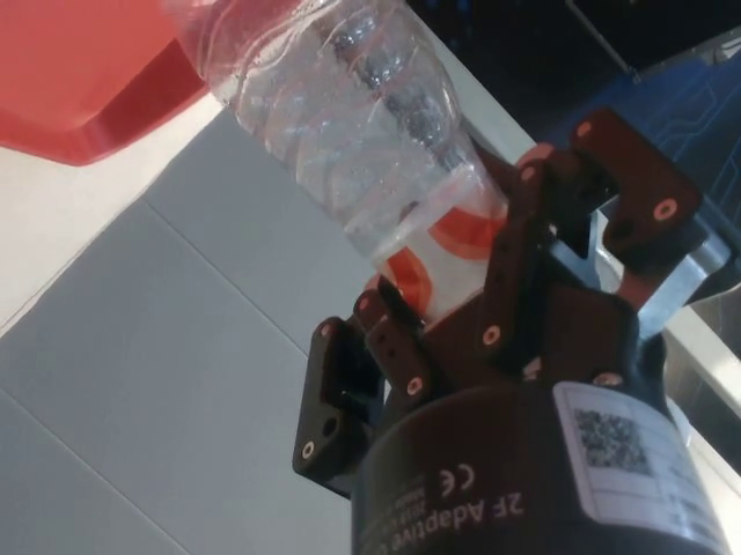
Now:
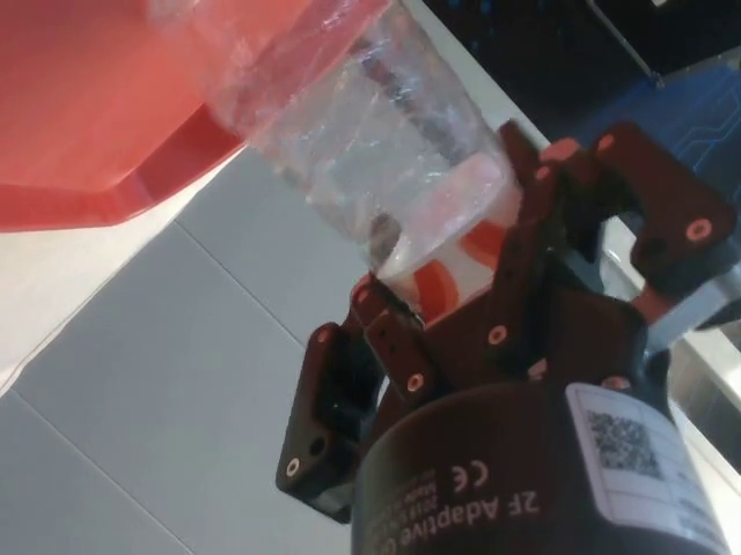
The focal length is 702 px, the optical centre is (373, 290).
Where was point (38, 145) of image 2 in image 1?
out of view
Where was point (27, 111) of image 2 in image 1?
out of view
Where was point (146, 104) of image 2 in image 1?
[104, 32]
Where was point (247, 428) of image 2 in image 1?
[232, 418]
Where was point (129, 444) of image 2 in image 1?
[113, 437]
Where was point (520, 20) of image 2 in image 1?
[498, 18]
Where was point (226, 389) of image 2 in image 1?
[210, 379]
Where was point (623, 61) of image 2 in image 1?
[600, 57]
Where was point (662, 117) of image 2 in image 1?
[640, 112]
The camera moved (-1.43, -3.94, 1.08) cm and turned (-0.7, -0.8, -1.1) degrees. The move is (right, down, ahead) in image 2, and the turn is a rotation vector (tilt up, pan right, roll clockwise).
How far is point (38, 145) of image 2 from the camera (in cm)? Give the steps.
Same point in image 1: out of view, so can't triangulate
Depth by eye ≈ 23.7 cm
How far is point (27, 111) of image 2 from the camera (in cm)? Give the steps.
Same point in image 1: out of view, so can't triangulate
Depth by eye ≈ 20.8 cm
